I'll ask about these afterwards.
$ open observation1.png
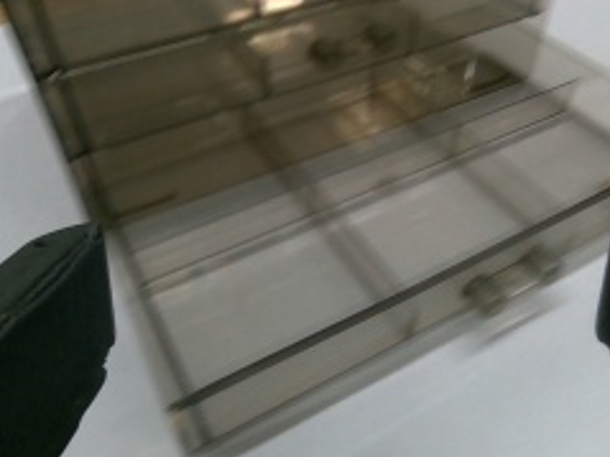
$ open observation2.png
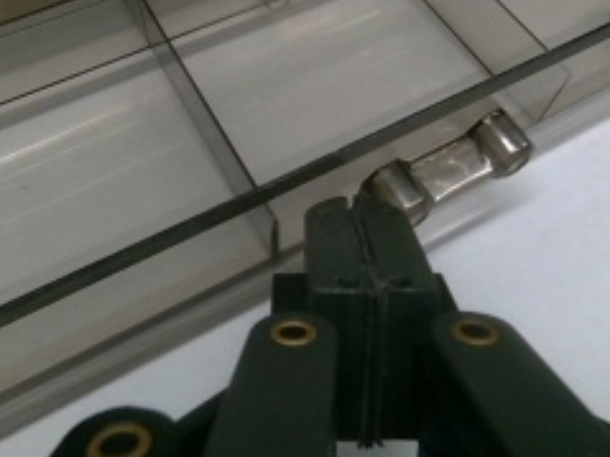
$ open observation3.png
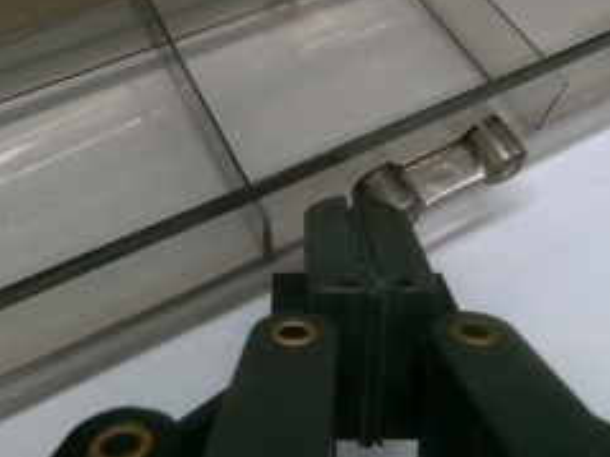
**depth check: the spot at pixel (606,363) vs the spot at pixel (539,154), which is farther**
The spot at pixel (539,154)

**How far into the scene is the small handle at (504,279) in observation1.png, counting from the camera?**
Approximately 184 mm

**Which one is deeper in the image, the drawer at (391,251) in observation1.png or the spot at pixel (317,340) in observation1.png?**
The drawer at (391,251) in observation1.png

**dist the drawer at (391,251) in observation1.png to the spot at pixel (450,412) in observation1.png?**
Approximately 65 mm

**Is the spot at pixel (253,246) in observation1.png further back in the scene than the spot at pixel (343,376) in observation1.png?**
Yes

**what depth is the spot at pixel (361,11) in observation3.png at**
Approximately 156 mm

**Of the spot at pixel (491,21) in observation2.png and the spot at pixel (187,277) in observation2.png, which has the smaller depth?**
The spot at pixel (187,277) in observation2.png

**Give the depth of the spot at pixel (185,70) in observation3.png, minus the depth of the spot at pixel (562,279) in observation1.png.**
-65 mm

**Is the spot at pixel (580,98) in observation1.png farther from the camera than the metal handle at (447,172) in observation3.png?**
Yes

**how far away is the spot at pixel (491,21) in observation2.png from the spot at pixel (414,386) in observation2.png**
Approximately 114 mm

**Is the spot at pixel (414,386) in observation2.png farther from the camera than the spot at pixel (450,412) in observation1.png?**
No

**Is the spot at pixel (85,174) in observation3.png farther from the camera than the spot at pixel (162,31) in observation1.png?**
No

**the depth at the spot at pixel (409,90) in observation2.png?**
Approximately 139 mm

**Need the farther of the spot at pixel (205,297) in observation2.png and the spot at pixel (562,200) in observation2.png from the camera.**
The spot at pixel (562,200) in observation2.png

